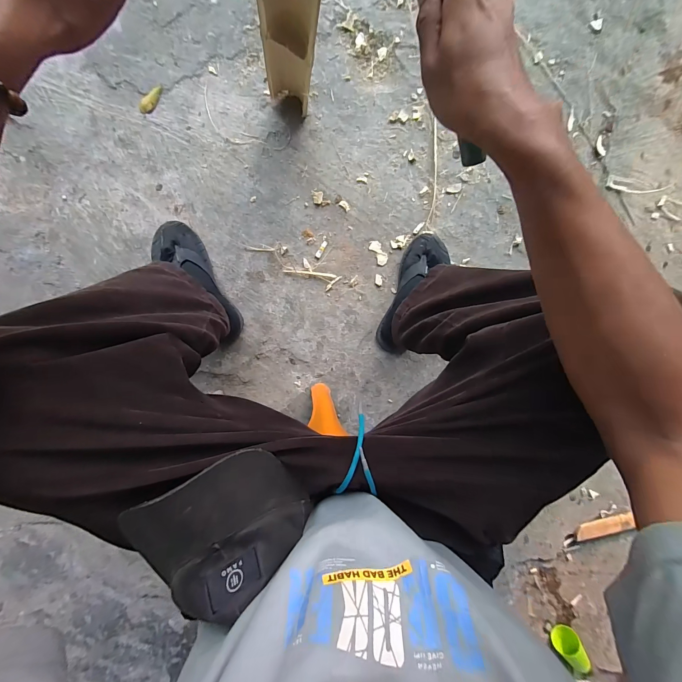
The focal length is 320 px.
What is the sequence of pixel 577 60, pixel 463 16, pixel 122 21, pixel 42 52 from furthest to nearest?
pixel 577 60 > pixel 122 21 > pixel 463 16 > pixel 42 52

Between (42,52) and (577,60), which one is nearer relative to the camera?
(42,52)

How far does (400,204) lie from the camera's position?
0.744 meters

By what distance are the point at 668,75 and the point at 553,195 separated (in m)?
1.019

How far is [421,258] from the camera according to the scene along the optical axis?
0.719m

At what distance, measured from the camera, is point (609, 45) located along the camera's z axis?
750 millimetres

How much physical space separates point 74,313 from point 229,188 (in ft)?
1.614

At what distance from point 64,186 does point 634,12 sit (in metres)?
1.375

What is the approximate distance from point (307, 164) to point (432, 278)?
388 millimetres

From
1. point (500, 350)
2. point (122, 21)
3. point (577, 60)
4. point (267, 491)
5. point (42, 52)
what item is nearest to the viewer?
point (42, 52)

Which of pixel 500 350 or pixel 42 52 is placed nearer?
pixel 42 52

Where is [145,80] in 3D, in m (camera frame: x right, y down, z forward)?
(-0.419, -0.558, 0.659)

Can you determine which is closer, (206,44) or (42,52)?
(42,52)

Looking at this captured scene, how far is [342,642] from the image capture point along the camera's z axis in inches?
7.91

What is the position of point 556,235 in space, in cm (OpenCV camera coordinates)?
(15.3, -7.5, 22.5)

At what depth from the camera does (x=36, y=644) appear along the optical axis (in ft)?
0.596

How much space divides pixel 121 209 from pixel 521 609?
1510 mm

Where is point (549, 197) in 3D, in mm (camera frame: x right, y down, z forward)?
(144, -100, 219)

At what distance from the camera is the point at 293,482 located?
335 millimetres

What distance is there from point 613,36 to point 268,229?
939mm

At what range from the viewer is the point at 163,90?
26.11 inches

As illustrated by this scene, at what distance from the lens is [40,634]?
0.187m

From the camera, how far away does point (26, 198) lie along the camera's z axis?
0.671m
